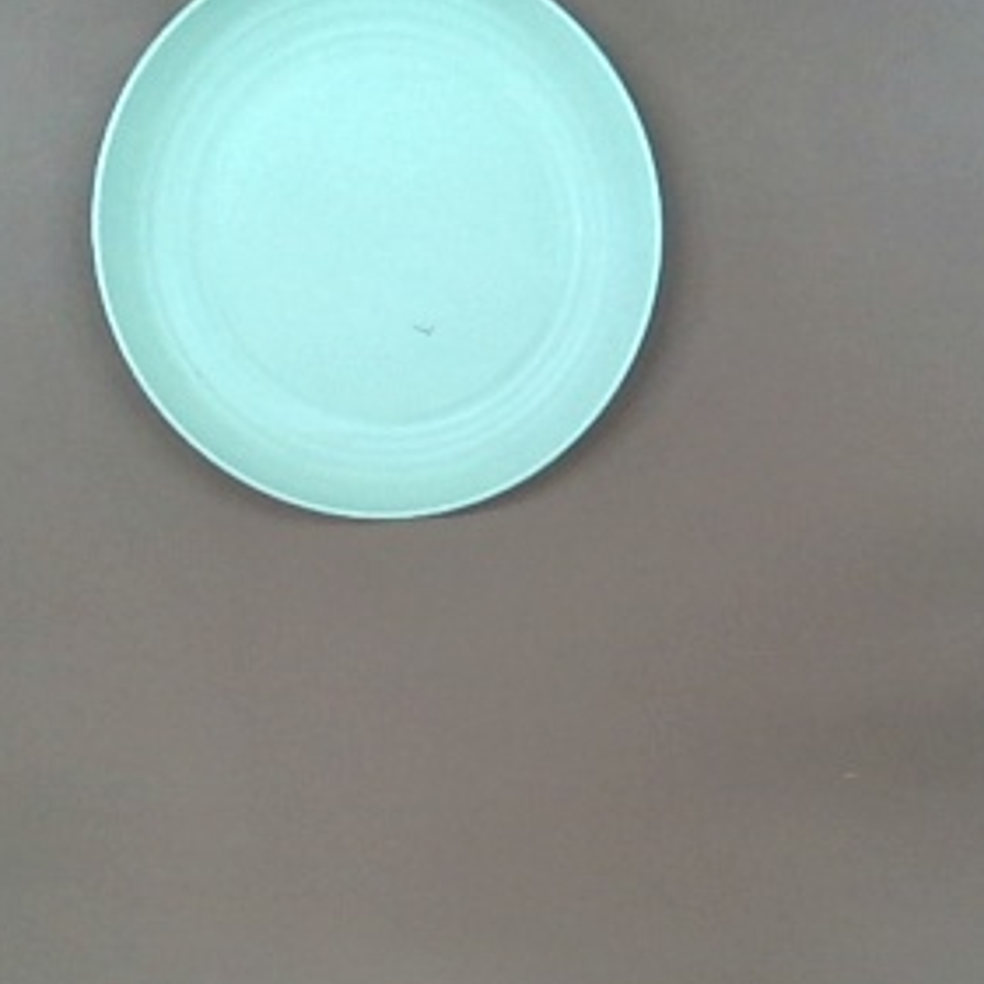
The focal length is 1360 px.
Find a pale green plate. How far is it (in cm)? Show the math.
Pixel: (376, 194)
Edges: (92, 227), (660, 227)
Size in pixels = 660 - 92 = 568 px
True size ≈ 22.6 cm
Depth = focal length · true size / size in pixels = 1360 · 22.6 / 568 = 54.1 cm
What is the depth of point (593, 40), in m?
0.545
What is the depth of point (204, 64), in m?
0.535
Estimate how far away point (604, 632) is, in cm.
59.8
